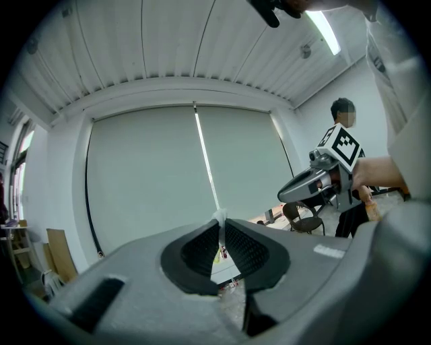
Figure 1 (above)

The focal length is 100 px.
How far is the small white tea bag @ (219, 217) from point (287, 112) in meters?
approx. 3.11 m
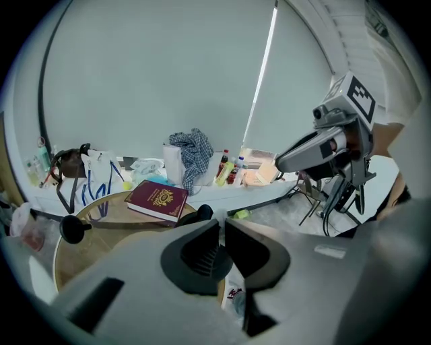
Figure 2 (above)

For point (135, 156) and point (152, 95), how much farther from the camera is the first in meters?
approx. 0.13 m
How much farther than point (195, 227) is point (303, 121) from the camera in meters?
approx. 0.93 m
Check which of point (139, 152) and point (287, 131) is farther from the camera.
point (287, 131)
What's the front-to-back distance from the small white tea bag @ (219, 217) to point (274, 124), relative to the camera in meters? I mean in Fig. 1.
approx. 1.98 m
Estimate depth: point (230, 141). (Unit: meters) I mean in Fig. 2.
approx. 0.74 m
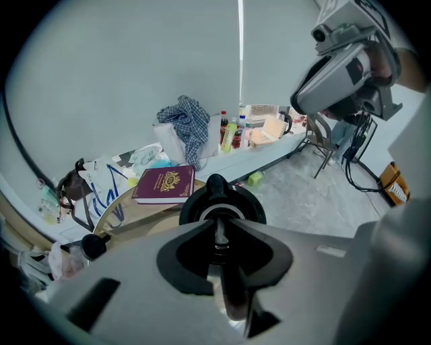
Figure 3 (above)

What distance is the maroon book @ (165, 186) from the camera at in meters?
approx. 0.34 m
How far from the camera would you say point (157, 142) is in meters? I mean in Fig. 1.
approx. 1.18 m
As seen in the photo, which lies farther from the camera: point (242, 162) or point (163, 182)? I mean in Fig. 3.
point (242, 162)
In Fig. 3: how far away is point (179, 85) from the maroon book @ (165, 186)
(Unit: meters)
approx. 0.51 m
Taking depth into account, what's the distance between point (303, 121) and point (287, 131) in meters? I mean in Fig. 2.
approx. 0.40 m
